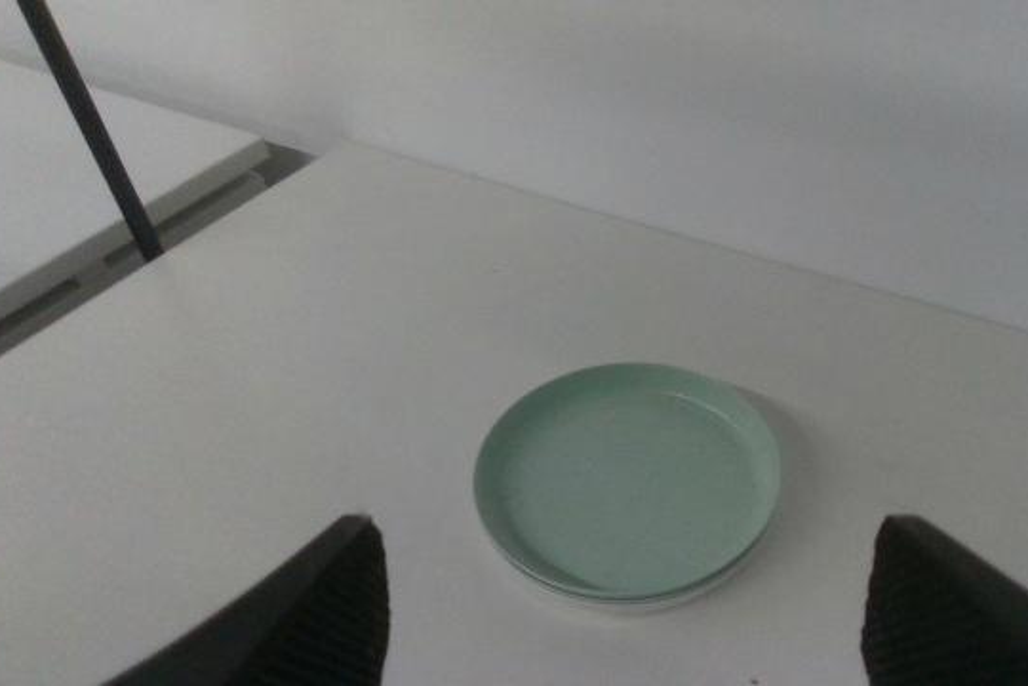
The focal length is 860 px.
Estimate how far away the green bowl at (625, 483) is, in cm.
52.4
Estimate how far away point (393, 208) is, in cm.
82.6
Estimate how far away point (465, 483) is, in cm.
55.9
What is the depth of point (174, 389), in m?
0.661
